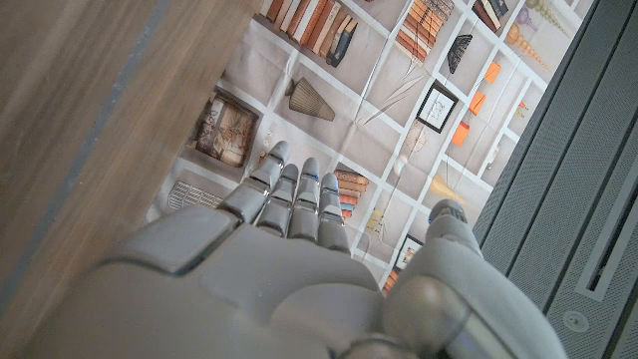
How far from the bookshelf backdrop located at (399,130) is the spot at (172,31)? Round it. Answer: Looks like 53 centimeters.
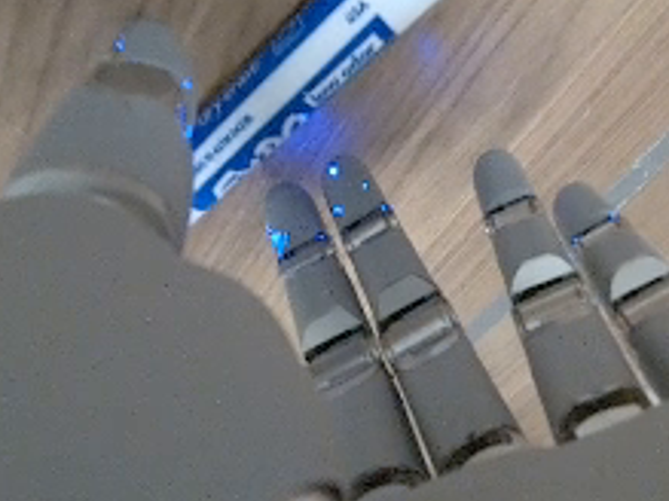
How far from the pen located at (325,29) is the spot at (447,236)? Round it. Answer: Looks like 11 centimeters.
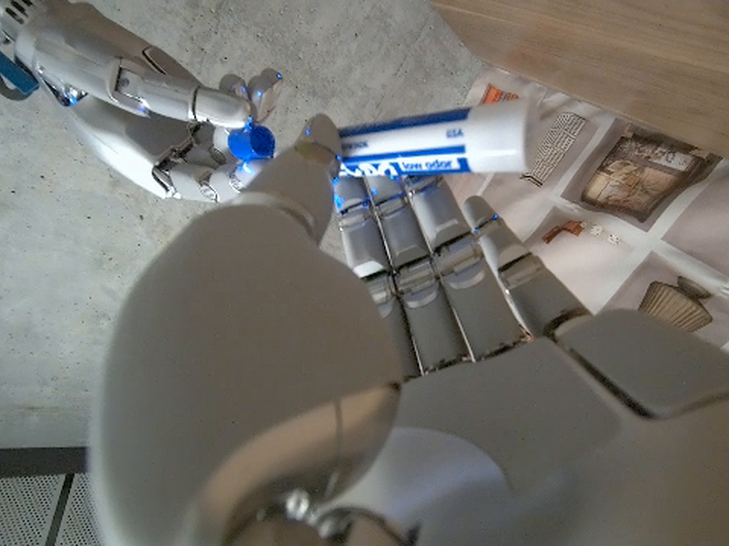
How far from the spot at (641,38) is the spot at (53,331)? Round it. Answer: Looks like 121 centimeters.
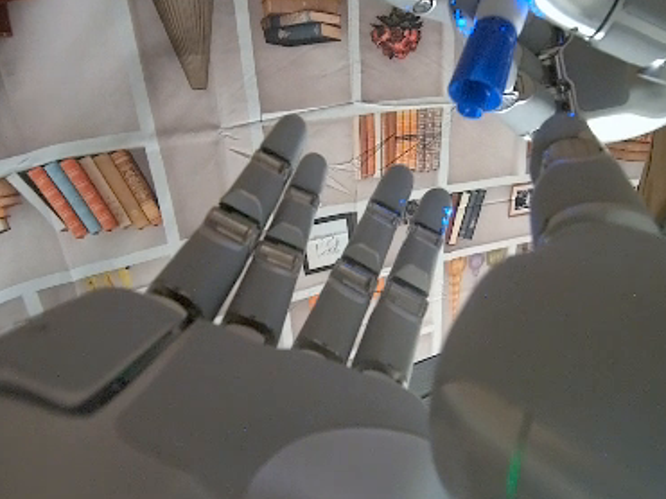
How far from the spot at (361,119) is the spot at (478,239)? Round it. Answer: Looks like 38 centimeters.
